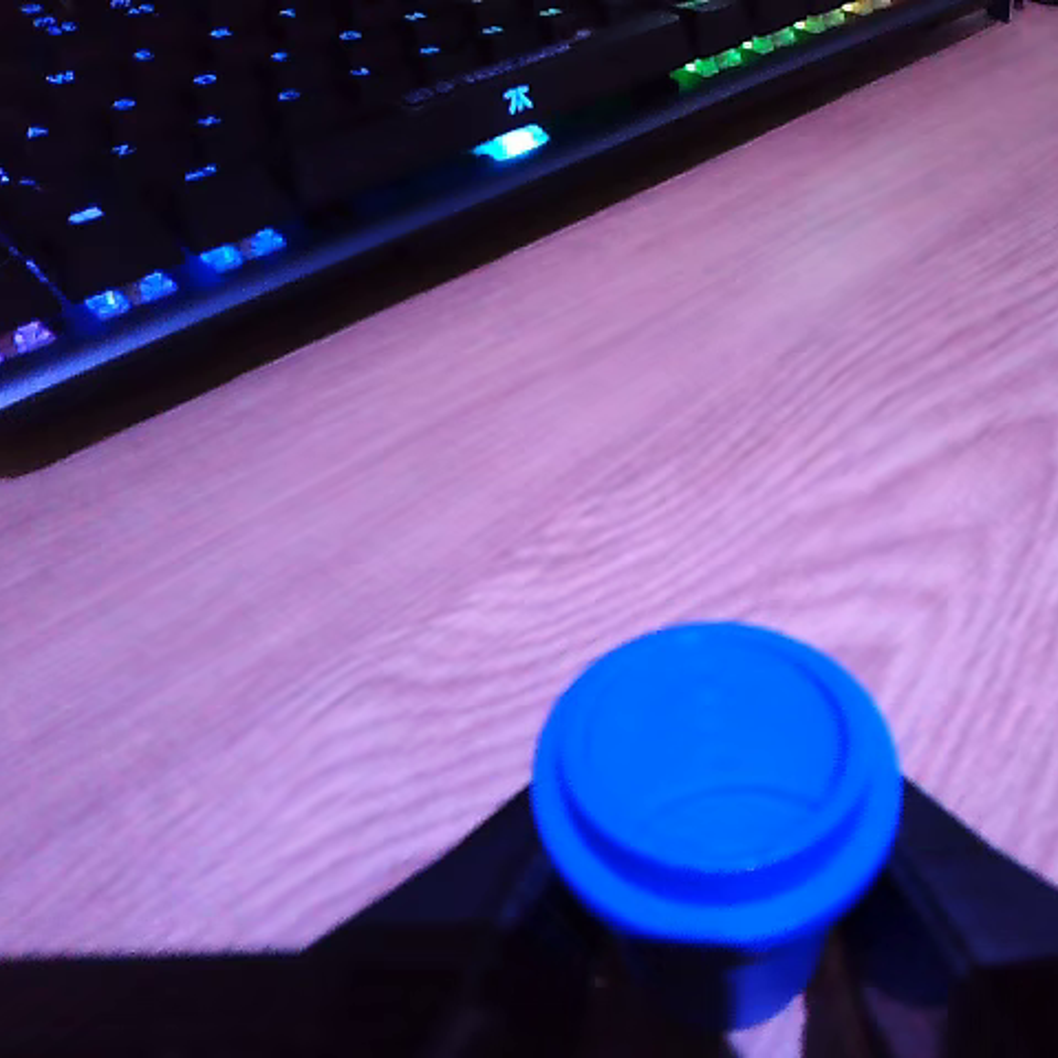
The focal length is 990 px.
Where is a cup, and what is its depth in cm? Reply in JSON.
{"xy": [717, 787], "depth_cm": 8.2}
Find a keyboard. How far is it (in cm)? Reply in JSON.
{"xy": [177, 164], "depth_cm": 20.3}
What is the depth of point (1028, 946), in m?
0.076
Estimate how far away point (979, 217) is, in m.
0.262
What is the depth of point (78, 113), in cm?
21.5
